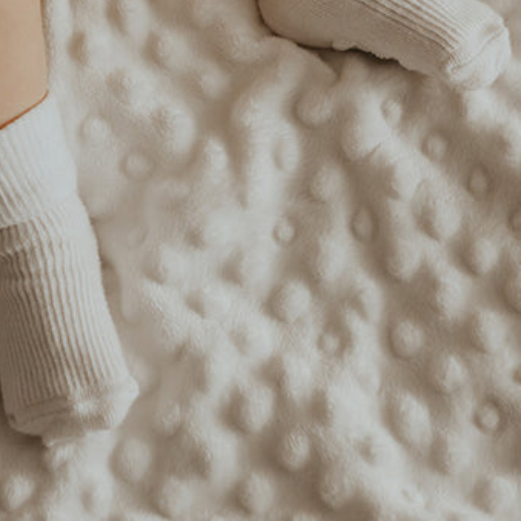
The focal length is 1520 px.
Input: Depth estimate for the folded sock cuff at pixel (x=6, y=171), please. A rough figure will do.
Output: about 0.64 metres
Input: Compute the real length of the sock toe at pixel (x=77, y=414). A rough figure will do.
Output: about 0.06 metres
